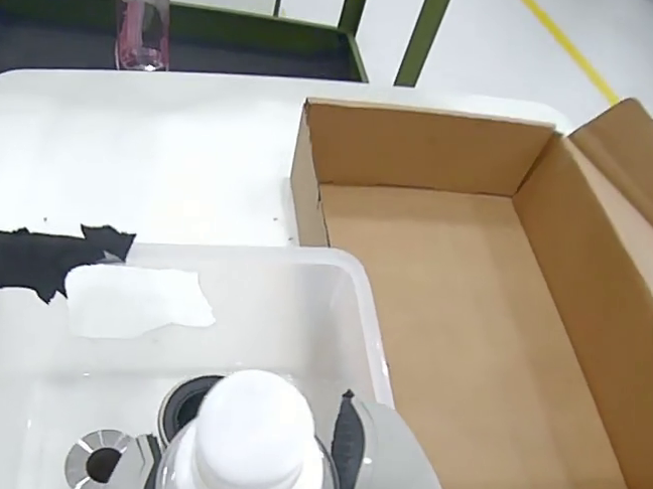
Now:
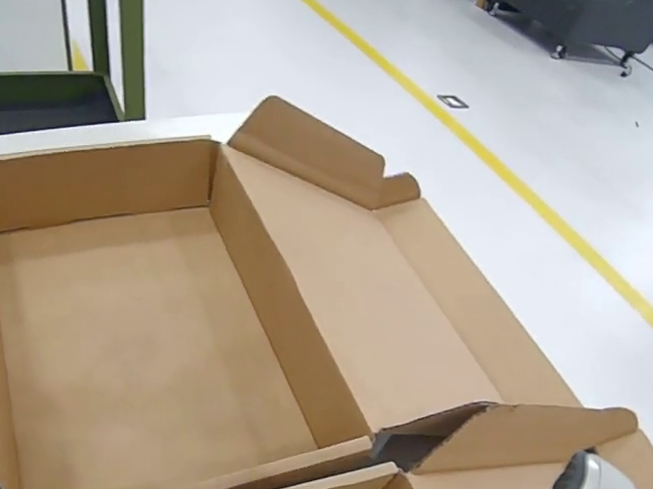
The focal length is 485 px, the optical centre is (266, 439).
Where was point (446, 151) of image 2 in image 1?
hidden
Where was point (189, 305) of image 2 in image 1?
[496, 301]
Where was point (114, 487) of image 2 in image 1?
hidden
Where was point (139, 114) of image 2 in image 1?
[411, 81]
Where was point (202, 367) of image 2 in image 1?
[510, 372]
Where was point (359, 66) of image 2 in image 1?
[562, 69]
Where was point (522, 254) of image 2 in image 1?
out of view
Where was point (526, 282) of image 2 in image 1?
out of view
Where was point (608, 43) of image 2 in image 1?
out of view
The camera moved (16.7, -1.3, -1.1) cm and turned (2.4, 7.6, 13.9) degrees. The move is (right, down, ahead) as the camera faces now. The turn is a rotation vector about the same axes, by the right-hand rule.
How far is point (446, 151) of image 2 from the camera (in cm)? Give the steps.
Match in image 1: hidden, so can't triangulate
Depth by eye ≈ 183.7 cm
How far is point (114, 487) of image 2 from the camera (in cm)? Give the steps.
Match in image 1: hidden, so can't triangulate
Depth by eye ≈ 32.4 cm
